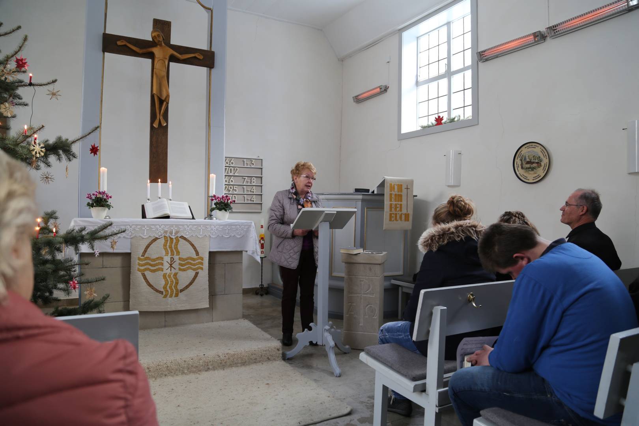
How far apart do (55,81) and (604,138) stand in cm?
429

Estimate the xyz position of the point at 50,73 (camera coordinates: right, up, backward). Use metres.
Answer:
(-3.39, 1.76, -5.60)

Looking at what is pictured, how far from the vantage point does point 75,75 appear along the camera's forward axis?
18.8ft

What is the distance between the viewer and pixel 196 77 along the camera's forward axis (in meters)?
6.55

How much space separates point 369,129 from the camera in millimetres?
7031

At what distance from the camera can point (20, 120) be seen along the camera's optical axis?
5.34 m

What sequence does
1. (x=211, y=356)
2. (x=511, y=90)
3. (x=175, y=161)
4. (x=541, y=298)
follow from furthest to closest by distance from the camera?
1. (x=175, y=161)
2. (x=511, y=90)
3. (x=211, y=356)
4. (x=541, y=298)

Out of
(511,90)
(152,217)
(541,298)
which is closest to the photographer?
(541,298)

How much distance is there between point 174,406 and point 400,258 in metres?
3.68

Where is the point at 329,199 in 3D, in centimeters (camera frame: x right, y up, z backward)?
(13, 18, -572)

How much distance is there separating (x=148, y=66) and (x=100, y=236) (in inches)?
169

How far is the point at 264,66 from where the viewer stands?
7.11 metres

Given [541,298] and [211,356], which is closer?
[541,298]

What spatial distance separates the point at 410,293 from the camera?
5430mm

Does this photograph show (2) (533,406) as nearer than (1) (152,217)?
Yes

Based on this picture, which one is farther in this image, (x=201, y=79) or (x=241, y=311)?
(x=201, y=79)

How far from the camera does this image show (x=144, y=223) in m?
3.94

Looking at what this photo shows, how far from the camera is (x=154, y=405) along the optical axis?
2.32 ft

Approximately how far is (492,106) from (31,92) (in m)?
5.55

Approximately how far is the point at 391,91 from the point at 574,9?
2.72 metres

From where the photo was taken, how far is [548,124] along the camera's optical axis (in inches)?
175

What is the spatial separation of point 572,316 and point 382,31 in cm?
599

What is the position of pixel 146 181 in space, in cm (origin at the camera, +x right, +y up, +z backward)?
(-238, 44, -611)
